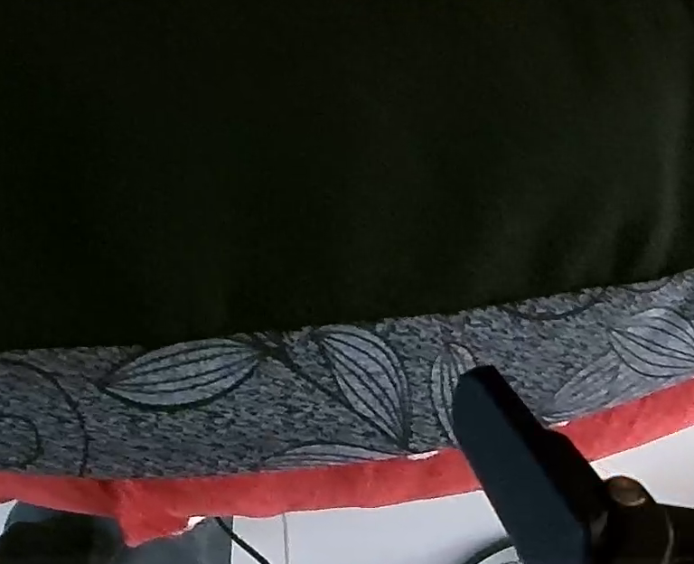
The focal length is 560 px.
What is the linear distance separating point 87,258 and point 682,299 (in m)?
0.209

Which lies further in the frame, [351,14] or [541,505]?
[351,14]

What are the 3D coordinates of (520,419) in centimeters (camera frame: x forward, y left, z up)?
(9.5, -3.2, -2.5)

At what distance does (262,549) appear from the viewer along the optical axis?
26.22 inches

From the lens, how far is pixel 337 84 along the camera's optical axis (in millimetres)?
148

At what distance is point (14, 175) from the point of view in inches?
5.38

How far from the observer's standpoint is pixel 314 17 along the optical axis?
0.145 meters

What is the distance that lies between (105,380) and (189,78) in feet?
0.302

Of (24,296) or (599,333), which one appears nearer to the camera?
(24,296)

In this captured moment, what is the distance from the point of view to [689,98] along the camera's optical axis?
0.173 metres

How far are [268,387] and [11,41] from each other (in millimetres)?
131

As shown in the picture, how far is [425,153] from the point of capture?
155mm

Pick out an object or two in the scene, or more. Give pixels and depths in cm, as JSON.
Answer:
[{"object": "black pants", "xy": [195, 104], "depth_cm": 14.2}, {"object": "bed", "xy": [321, 401], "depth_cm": 16.8}]

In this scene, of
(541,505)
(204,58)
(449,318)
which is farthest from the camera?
(449,318)

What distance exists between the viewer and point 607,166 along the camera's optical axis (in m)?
0.168

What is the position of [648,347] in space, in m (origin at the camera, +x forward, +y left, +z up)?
(0.189, -0.116, -0.027)

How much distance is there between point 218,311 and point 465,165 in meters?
0.082

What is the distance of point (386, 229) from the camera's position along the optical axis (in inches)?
6.19
